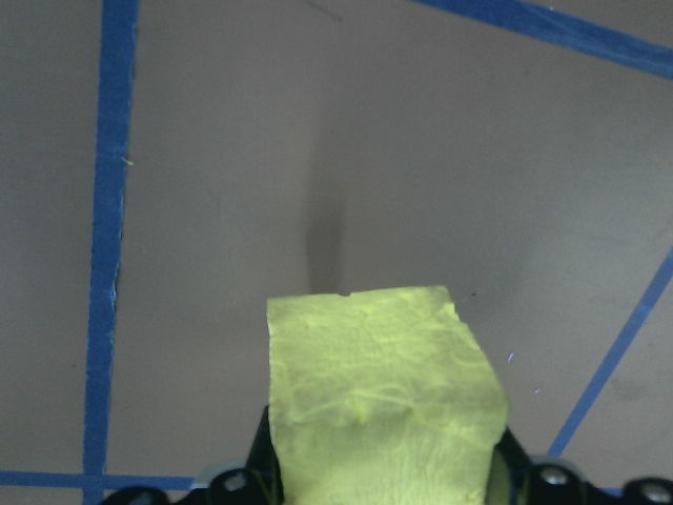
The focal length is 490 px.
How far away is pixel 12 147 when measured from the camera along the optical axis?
0.529 feet

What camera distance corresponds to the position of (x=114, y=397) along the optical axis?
0.216 m

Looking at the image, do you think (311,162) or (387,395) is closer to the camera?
(387,395)

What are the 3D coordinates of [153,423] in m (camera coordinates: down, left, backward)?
(0.081, 0.088, -0.227)

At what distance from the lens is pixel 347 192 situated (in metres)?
0.188

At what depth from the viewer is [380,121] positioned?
17.7 centimetres

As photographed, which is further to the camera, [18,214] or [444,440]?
[18,214]

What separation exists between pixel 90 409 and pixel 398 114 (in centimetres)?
18.4

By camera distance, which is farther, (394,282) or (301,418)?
(394,282)

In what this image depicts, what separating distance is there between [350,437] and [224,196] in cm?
10.1

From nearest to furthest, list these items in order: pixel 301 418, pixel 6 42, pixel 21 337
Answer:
pixel 301 418 → pixel 6 42 → pixel 21 337

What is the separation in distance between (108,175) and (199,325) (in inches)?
2.81

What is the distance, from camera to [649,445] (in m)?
0.298

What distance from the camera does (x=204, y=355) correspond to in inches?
8.41

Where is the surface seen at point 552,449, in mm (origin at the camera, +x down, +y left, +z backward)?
(118, -123, -285)

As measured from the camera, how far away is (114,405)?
0.219 m

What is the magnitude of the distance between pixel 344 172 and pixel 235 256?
0.055m

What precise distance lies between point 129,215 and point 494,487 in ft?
0.489

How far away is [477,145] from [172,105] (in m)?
0.112

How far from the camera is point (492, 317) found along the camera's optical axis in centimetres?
22.9

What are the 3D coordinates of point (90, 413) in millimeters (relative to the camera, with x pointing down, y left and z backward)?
(74, 113, -219)

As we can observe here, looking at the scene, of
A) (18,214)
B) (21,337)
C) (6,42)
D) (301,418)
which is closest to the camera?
(301,418)

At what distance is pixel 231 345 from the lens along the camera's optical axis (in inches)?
8.40
